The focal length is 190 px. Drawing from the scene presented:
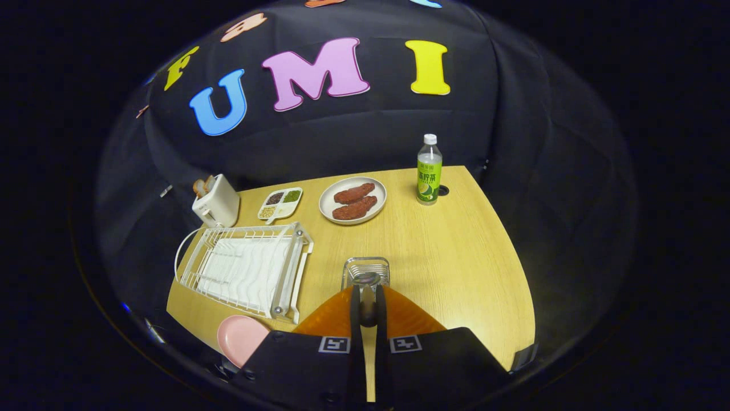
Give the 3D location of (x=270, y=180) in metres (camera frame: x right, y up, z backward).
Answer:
(-0.447, 0.170, -0.748)

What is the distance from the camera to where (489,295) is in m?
0.28

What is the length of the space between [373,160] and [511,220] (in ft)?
2.38

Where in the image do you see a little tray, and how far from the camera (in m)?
[280,204], 0.586 m

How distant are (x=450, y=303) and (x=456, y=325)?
0.176 ft

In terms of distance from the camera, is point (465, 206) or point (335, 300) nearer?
point (335, 300)

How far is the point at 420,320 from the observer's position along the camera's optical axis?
0.280 ft

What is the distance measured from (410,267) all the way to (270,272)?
327 millimetres

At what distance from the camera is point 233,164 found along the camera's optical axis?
2.166 ft

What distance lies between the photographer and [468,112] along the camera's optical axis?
57.3 cm

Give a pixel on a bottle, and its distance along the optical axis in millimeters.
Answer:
(429, 169), 421 millimeters

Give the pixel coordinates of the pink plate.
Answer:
[239, 338]

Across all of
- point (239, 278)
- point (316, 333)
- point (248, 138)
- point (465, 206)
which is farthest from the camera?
point (248, 138)

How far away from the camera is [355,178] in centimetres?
60.6

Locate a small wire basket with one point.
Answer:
(366, 268)

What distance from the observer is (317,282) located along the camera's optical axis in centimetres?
37.1

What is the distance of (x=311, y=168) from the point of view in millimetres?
727

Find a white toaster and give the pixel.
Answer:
[217, 201]

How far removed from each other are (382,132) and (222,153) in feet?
2.35

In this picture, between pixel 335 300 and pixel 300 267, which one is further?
pixel 300 267

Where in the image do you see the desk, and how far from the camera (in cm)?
(456, 257), 36.9 cm

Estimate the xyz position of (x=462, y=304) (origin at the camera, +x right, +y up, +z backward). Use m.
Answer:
(0.177, -0.200, -0.285)

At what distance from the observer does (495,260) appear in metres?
0.34
